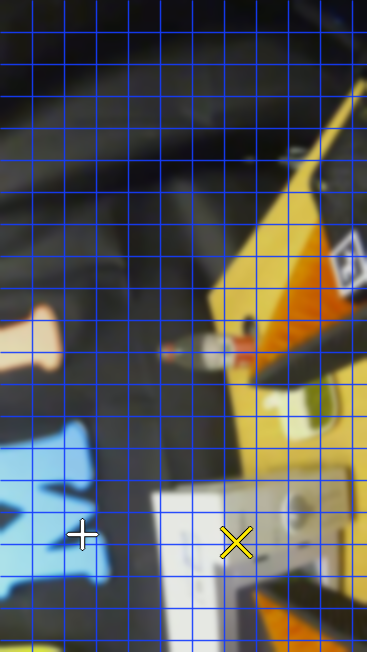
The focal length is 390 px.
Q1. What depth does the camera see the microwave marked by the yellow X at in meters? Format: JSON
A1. {"estimate_m": 0.338}

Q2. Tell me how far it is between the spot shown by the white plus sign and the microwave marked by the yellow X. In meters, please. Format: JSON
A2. {"estimate_m": 0.487}

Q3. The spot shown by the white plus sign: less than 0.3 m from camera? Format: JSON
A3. {"estimate": false}

